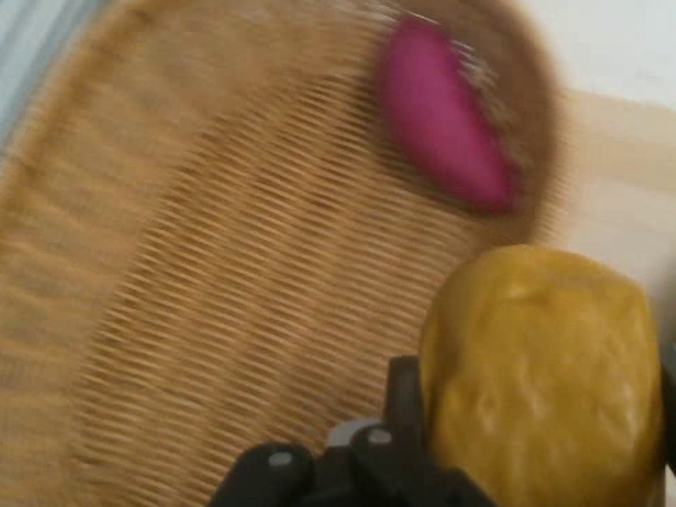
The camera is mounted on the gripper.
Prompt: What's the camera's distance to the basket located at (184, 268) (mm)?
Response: 438

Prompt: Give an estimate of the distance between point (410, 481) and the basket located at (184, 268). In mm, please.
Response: 335

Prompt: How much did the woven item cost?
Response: The photo can't tell me that.

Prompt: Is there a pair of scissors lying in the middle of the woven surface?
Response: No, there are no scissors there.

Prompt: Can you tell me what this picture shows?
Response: A slightly blurry close view of a woven tan basket with a curved magenta object in it, and a rounded mustard-yellow object by the black gripper in the foreground.

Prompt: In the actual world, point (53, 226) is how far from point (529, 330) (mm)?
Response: 321

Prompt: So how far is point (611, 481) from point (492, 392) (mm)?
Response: 25

